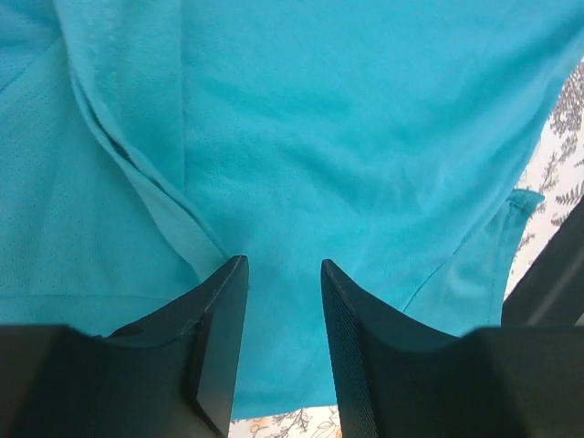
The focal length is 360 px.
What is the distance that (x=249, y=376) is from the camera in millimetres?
215

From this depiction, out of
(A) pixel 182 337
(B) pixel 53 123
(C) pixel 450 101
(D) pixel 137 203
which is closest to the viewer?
(A) pixel 182 337

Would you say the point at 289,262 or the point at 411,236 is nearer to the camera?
the point at 289,262

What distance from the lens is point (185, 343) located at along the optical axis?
0.07 metres

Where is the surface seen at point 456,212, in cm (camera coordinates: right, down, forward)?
(11.2, -0.7, 23.2)

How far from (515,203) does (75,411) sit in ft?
0.93

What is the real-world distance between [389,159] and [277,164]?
6.7 centimetres

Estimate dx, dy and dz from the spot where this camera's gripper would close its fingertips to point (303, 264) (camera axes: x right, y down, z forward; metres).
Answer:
(0.012, 0.006, 0.056)

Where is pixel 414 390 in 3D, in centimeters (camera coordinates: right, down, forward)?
(1.8, 2.3, 4.9)

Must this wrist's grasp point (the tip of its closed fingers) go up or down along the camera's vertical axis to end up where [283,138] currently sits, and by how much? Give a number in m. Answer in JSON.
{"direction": "up", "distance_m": 0.059}

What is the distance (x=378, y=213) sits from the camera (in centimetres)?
21.4

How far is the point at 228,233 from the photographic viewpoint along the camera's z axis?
0.18 metres

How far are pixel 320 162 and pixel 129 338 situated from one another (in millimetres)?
140

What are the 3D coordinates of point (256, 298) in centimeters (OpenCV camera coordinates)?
(-1.6, 4.3, 20.1)

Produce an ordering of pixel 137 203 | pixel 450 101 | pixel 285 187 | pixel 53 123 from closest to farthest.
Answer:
pixel 53 123 < pixel 137 203 < pixel 285 187 < pixel 450 101

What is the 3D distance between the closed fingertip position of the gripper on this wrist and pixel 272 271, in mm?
51

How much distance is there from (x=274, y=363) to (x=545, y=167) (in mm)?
244

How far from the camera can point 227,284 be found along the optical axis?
10.9 centimetres

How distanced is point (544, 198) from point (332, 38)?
0.20 meters

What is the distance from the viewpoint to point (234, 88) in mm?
161

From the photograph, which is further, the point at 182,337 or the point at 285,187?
the point at 285,187

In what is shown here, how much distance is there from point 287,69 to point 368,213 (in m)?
0.09

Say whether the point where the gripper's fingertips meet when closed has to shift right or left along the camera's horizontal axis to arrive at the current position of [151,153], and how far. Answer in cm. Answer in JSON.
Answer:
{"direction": "left", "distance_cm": 5.3}

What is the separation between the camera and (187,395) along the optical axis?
2.56 inches

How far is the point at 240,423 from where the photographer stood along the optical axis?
0.23m

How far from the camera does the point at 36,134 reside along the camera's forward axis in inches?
5.33
